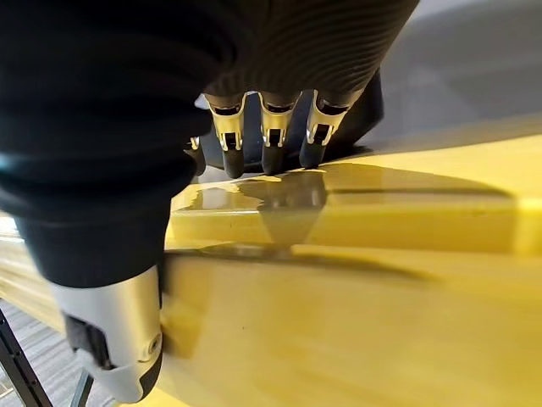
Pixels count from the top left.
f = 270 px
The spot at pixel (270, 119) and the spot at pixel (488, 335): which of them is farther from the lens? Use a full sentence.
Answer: Comparing how far the spot at pixel (270, 119) and the spot at pixel (488, 335) are from the camera, the farther is the spot at pixel (270, 119).
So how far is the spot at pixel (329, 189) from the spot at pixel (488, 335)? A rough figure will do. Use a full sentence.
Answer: The straight-line distance between the spot at pixel (329, 189) and the spot at pixel (488, 335) is 2 inches.
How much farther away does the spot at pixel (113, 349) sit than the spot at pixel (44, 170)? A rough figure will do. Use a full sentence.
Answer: Along the optical axis, the spot at pixel (113, 349) is offset behind the spot at pixel (44, 170) by 1 inch.
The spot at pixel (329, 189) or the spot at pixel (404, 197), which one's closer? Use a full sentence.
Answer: Weighing the spot at pixel (404, 197) against the spot at pixel (329, 189) for camera distance, the nearer is the spot at pixel (404, 197).
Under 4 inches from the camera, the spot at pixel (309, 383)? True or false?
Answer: true
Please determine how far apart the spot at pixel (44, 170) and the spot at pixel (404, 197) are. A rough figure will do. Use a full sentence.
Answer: The distance from the spot at pixel (44, 170) to the spot at pixel (404, 197) is 3 inches.
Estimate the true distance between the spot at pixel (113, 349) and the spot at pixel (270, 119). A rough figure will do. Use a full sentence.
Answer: The distance separating the spot at pixel (113, 349) and the spot at pixel (270, 119) is roughly 5 inches.
